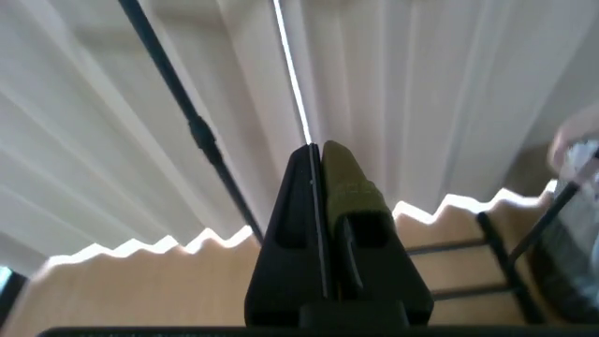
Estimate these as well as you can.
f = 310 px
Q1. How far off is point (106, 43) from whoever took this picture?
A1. 60.3 centimetres.

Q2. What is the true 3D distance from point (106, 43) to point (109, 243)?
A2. About 99.9 centimetres.

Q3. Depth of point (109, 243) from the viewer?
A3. Around 129.9 centimetres.

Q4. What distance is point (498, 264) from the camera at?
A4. Roughly 102.5 centimetres from the viewpoint.

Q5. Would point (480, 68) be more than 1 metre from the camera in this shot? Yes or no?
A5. No

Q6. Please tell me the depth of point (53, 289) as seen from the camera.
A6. Close to 130.0 centimetres.

